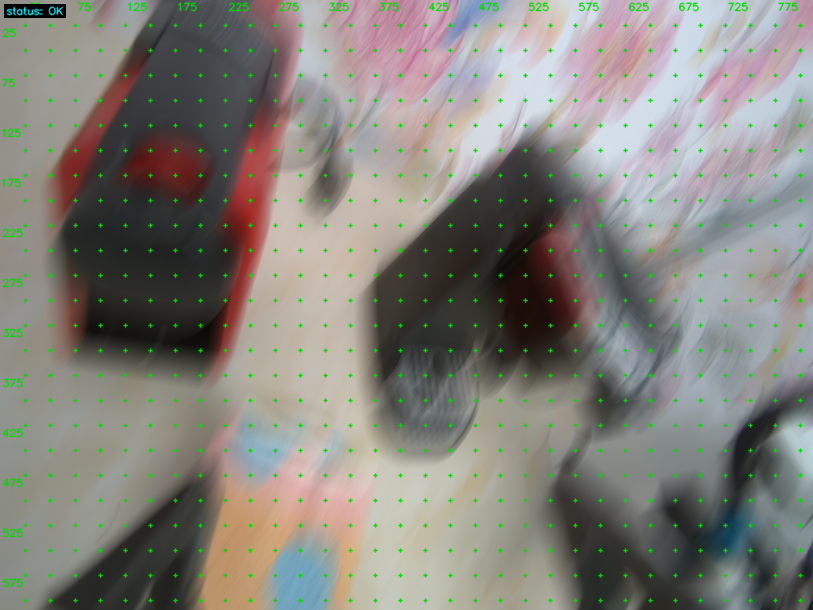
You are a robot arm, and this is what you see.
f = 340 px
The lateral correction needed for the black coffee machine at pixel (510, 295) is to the right.
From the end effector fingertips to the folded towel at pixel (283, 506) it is 172 mm.
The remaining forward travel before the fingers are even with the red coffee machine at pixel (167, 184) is 68 mm.
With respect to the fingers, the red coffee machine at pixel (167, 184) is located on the left.
